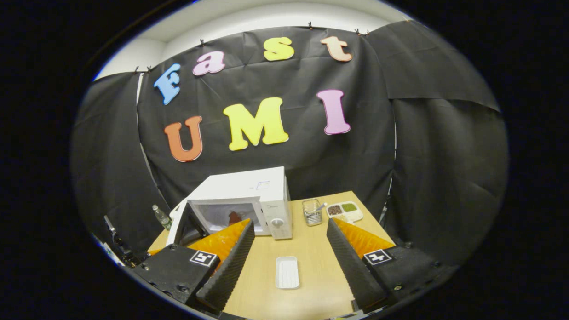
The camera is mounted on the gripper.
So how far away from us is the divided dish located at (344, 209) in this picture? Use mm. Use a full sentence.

The divided dish located at (344, 209) has a depth from the camera of 643 mm.

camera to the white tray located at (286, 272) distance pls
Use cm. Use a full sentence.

The camera is separated from the white tray located at (286, 272) by 35.3 cm.

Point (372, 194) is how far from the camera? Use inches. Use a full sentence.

Measured from the camera, point (372, 194) is 37.4 in away.

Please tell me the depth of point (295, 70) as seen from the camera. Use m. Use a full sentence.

The distance from the camera to point (295, 70) is 0.779 m.

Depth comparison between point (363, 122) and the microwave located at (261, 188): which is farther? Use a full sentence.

Depth comparison of point (363, 122) and the microwave located at (261, 188): the farther is point (363, 122).

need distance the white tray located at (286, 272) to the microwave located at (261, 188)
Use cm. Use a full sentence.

In the real scene, the white tray located at (286, 272) and the microwave located at (261, 188) are separated by 37.2 cm, point to point.

